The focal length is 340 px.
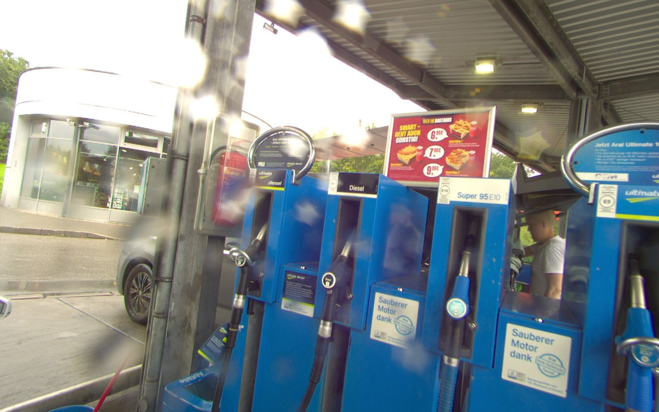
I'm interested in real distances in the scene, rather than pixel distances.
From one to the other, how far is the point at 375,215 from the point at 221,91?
1353mm

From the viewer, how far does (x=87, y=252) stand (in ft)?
25.1

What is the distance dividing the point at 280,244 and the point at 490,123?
202cm

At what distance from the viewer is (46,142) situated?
14.3 m

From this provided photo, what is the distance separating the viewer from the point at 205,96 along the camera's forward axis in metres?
2.01

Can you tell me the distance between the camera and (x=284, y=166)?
1.30 meters

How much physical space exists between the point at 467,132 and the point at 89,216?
1524cm

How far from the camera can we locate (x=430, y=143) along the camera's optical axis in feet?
4.67

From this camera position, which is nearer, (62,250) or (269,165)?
(269,165)

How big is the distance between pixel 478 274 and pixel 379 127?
4.56 feet

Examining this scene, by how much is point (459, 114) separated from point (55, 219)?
46.5 feet

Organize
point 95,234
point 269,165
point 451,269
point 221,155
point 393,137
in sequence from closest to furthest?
point 393,137
point 269,165
point 221,155
point 451,269
point 95,234

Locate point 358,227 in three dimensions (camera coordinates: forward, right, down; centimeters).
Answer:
(191, 15, 6)

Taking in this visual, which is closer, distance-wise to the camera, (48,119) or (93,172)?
(48,119)

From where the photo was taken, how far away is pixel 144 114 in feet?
42.4

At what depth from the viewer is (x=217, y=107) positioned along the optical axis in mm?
2005

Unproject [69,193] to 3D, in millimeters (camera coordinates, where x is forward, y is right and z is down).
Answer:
(12782, -9866, -802)

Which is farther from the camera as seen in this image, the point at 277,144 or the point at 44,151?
the point at 44,151

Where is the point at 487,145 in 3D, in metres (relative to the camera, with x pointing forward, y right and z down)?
(1.20, 0.56, -0.24)

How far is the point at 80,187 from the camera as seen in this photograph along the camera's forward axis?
13.5 m

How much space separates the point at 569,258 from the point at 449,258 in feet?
3.51

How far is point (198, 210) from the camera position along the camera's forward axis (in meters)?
1.76

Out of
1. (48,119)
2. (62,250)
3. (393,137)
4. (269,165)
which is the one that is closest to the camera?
(393,137)
